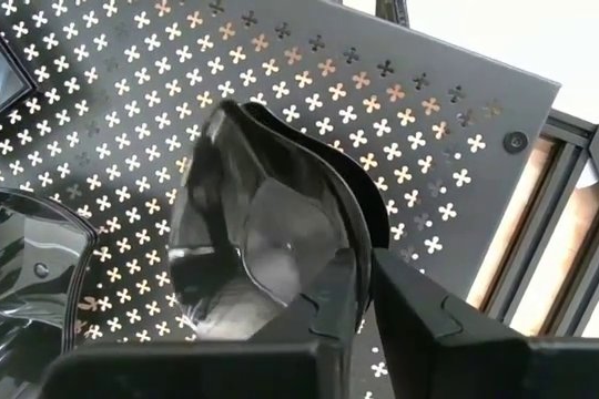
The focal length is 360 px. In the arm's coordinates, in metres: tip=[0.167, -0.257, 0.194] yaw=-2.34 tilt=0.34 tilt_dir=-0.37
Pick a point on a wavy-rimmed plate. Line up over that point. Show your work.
Wavy-rimmed plate: at (261, 232)
Spot straight below the gripper: (373, 236)
Offset right in the picture: about -0.045 m
Offset up in the picture: about 0.004 m
Picture right, in the arm's axes = (cos(yaw), sin(yaw)) = (cos(-2.34), sin(-2.34)) = (-0.696, -0.718)
Picture up, in the arm's axes = (-sin(yaw), cos(yaw)) = (0.718, -0.696)
Move = offset right * picture right + offset up * picture up = -0.045 * (-0.696, -0.718) + 0.004 * (0.718, -0.696) = (0.034, 0.030) m
New position = tip + move = (0.167, -0.257) + (0.034, 0.030) = (0.201, -0.227) m
Length of the move = sqrt(0.034^2 + 0.030^2) = 0.045 m
Lined up before moving (within 0.02 m)? 0.045 >= 0.02, so no
